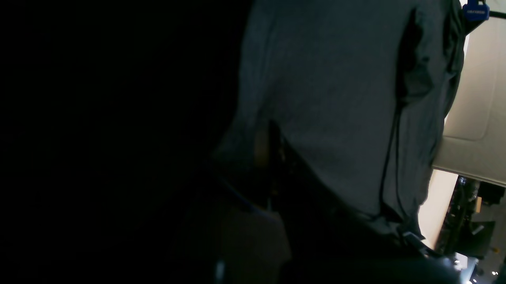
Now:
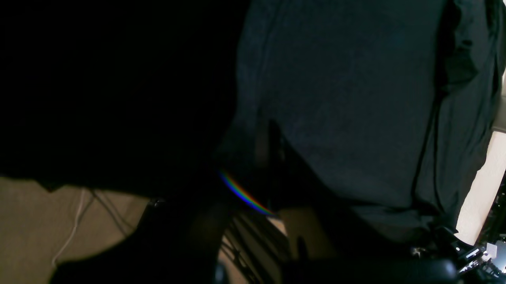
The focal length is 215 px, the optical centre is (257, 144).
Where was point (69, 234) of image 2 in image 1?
out of view
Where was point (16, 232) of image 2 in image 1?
out of view
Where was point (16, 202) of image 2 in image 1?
out of view
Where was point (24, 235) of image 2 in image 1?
out of view
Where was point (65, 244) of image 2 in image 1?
out of view
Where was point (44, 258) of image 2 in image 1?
out of view
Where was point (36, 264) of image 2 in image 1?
out of view
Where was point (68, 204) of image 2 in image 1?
out of view
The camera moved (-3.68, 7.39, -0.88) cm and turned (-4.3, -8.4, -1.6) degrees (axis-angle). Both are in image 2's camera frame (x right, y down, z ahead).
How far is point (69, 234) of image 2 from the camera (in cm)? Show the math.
Same point in image 1: out of view, so can't triangulate
Depth by eye: about 73.3 cm
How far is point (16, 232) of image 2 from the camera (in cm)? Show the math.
Same point in image 1: out of view, so can't triangulate
Depth by eye: about 65.5 cm
